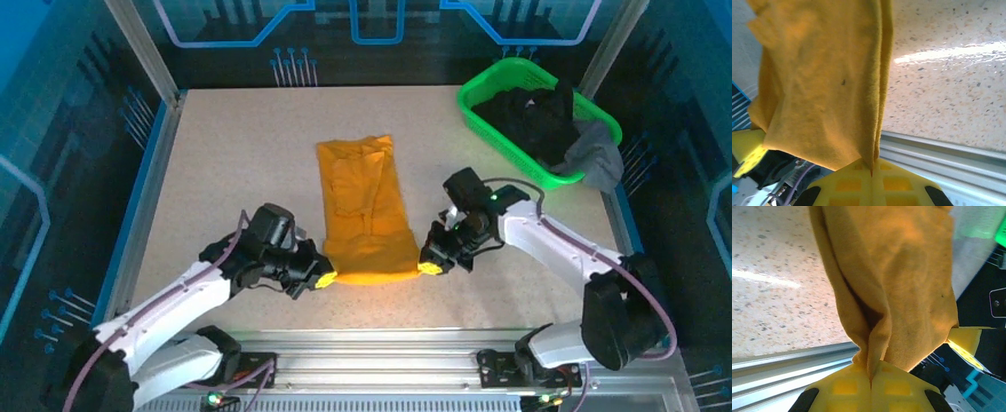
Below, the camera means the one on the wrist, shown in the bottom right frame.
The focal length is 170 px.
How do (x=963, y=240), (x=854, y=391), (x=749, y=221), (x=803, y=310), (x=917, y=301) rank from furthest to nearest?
(x=963, y=240), (x=917, y=301), (x=803, y=310), (x=749, y=221), (x=854, y=391)

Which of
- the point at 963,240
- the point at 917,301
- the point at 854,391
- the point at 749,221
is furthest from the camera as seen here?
the point at 963,240

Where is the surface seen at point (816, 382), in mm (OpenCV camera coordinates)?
(-21, 30, 67)

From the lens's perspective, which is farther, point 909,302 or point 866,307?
point 909,302

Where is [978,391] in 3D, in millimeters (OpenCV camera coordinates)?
(412, 310, 618)

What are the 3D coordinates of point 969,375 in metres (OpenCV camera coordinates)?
(0.389, 0.260, 0.642)

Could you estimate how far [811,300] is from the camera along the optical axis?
0.166 m

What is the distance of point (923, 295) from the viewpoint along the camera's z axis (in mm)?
201

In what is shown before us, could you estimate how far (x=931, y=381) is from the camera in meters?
0.422

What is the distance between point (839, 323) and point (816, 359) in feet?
0.212

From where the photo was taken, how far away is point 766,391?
201 mm

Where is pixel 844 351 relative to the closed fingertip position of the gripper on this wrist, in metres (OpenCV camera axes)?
(-0.042, 0.036, 0.181)

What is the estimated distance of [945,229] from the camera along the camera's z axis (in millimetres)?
230

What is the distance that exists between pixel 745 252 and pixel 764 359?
11.2 centimetres

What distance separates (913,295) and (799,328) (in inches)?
5.14

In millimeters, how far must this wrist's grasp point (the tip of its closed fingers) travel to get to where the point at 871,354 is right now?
10

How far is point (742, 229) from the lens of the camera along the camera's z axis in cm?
10.0

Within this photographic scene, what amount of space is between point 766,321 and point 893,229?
0.151 metres

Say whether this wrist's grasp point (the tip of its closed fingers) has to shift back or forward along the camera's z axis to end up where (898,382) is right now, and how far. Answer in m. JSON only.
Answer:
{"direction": "back", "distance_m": 0.023}

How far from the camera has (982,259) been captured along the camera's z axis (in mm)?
552

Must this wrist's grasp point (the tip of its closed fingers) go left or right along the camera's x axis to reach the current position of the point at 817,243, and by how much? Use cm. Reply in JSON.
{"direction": "left", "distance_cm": 3.9}

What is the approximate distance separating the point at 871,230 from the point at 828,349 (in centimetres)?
16.8

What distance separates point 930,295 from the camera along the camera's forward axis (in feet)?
0.698

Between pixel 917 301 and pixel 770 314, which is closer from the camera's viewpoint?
pixel 770 314

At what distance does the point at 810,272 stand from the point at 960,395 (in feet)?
1.475

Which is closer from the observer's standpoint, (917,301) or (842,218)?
(842,218)

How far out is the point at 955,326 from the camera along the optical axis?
0.225m
